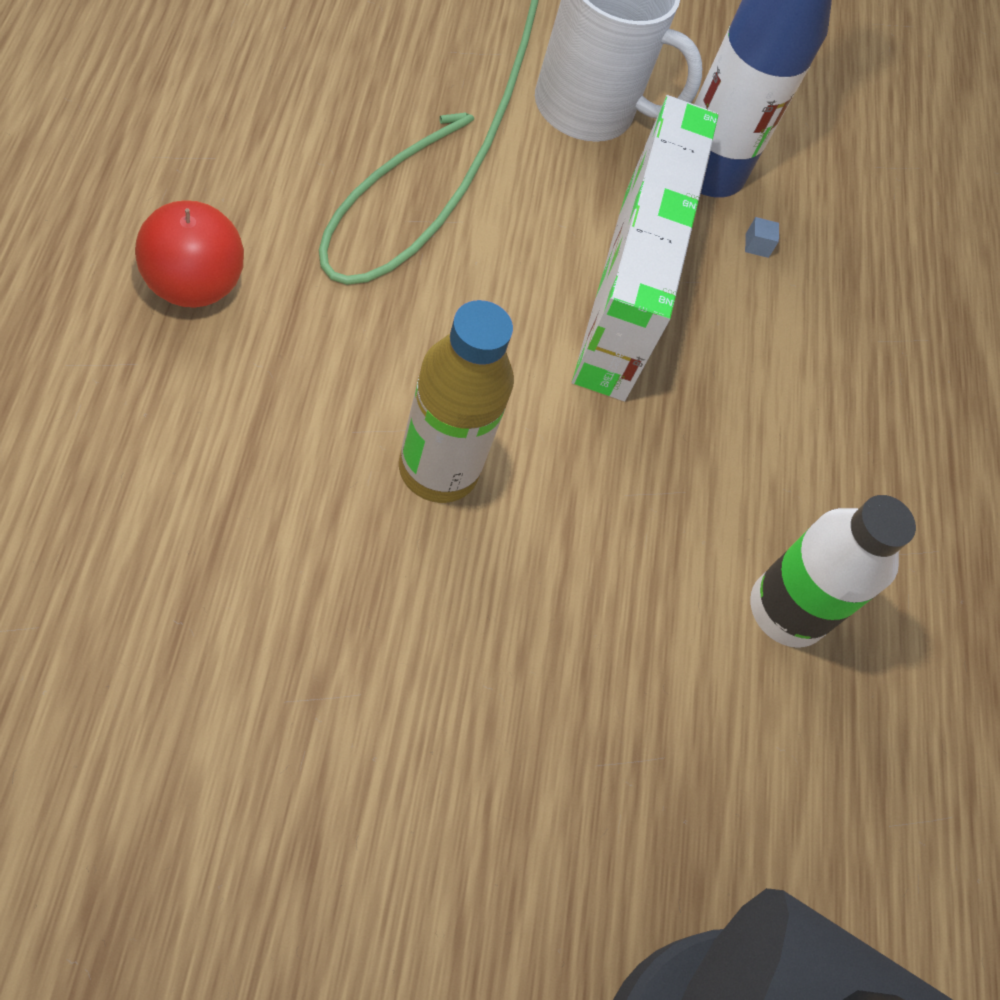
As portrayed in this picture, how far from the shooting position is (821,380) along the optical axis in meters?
0.776

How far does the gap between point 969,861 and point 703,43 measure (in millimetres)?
650

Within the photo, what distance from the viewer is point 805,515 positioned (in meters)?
0.721

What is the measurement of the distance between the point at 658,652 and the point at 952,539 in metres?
0.228

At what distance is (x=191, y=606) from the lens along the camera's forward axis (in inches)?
24.14

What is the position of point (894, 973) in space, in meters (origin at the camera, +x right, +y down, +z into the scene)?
(0.155, 0.187, 0.442)

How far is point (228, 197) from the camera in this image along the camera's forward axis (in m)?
0.747

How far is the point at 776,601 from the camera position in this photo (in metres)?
0.652

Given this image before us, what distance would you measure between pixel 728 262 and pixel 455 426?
12.38 inches

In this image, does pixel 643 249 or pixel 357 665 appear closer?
pixel 357 665

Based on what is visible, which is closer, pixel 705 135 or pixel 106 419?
pixel 106 419

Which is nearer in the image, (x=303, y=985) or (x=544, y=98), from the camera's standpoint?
(x=303, y=985)

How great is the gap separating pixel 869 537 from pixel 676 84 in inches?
18.41

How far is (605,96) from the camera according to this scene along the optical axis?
0.800 metres

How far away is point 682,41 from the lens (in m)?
0.770

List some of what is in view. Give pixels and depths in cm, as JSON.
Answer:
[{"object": "cube", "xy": [762, 237], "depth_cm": 80.2}]

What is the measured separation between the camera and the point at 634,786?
616mm

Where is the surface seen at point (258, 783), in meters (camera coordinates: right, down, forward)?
(-0.124, 0.146, 0.577)
